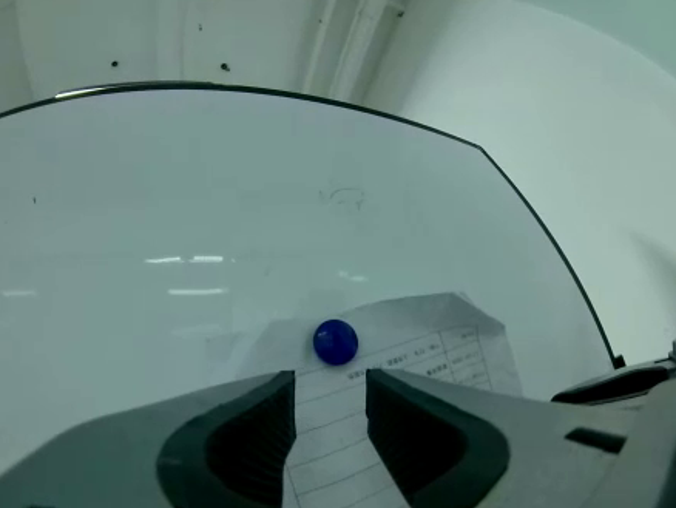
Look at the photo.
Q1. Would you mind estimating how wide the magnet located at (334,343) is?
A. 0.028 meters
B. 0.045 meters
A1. A.

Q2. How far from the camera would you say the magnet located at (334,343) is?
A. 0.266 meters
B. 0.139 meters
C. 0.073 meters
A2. B.

